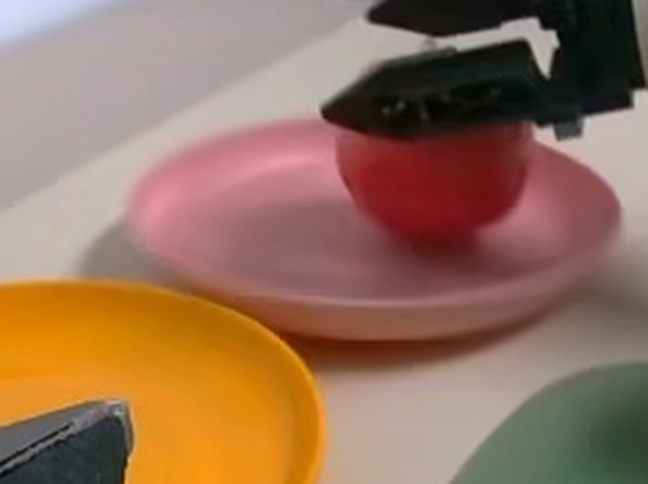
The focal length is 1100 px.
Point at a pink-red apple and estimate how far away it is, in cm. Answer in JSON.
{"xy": [436, 178], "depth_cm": 40.2}
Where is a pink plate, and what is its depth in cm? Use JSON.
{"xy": [256, 242], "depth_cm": 43.6}
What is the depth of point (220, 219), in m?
0.45
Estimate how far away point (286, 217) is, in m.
0.46
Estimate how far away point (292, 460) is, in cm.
29.8
